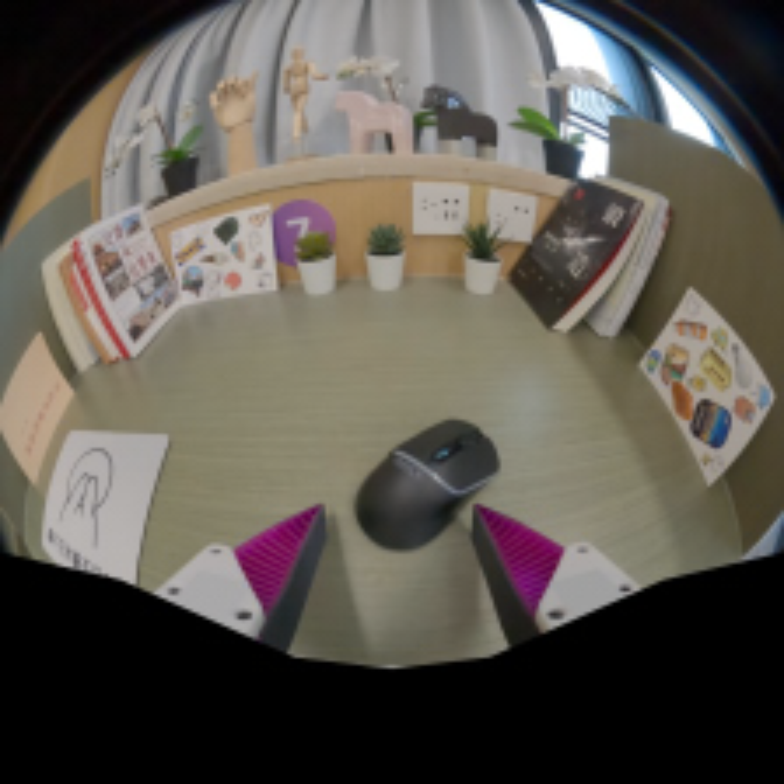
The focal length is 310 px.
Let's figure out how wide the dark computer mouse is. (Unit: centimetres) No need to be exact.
6cm or so.
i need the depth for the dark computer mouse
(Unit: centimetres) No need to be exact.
The camera is 18cm from the dark computer mouse.
